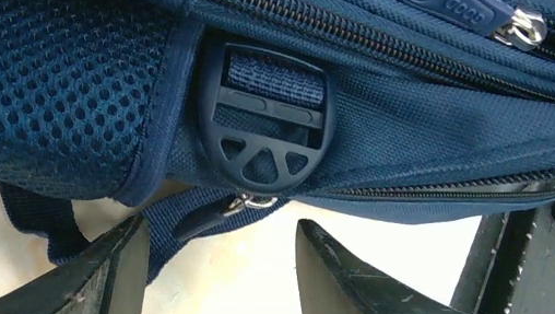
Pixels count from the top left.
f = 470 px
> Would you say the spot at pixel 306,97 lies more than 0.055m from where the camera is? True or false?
True
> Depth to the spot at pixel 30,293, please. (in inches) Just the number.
3.2
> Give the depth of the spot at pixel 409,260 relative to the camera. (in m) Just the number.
0.257
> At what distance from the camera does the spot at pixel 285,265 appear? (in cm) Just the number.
21.3
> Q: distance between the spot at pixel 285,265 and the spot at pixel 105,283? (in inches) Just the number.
5.1
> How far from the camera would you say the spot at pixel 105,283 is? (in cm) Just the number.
9.1
